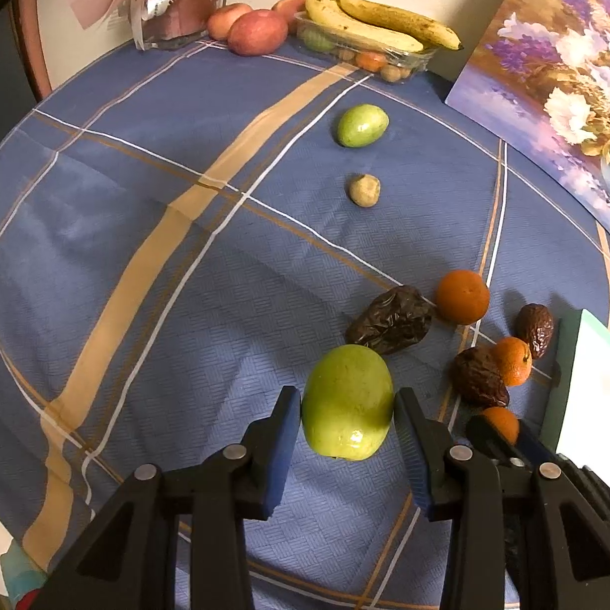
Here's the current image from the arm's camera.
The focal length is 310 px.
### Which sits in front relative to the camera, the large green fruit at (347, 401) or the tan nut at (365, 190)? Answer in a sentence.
Between the large green fruit at (347, 401) and the tan nut at (365, 190), the one more in the foreground is the large green fruit.

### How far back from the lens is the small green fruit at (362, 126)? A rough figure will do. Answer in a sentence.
In this image, the depth of the small green fruit at (362, 126) is roughly 0.22m.

